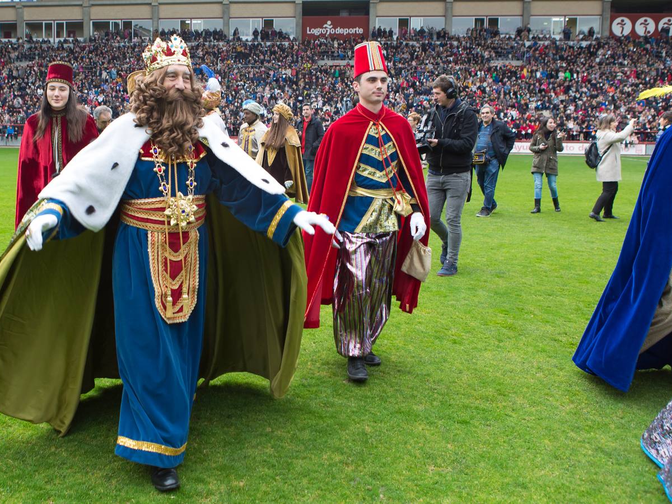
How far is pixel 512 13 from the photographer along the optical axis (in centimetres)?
4862

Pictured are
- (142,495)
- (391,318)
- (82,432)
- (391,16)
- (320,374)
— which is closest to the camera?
(142,495)

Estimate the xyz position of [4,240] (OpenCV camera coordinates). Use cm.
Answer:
(-469, -16, 978)

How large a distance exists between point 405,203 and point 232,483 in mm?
2325

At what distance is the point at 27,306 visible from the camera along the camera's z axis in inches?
146

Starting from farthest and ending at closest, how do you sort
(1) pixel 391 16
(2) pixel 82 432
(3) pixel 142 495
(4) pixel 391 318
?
(1) pixel 391 16 → (4) pixel 391 318 → (2) pixel 82 432 → (3) pixel 142 495

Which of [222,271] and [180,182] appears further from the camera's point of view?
[222,271]

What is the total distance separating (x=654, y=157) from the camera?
457 cm

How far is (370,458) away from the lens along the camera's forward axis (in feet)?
12.4

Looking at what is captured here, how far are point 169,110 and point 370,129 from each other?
1747mm

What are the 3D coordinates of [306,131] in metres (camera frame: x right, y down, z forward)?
(-0.57, -2.27, 13.33)

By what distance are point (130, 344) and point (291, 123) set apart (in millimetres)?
7748

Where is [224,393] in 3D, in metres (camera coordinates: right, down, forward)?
(-0.73, 0.93, 4.61)

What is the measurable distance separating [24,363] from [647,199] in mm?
3874

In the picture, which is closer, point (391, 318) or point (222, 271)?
point (222, 271)

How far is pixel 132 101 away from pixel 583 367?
3380 mm

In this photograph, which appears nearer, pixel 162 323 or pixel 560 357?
pixel 162 323

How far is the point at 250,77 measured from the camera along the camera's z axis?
41.7 m

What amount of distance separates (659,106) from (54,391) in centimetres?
3488

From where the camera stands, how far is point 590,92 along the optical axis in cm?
3789

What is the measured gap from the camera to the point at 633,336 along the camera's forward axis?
451 cm

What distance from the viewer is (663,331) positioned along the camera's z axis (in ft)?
15.2

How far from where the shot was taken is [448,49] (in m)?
45.1
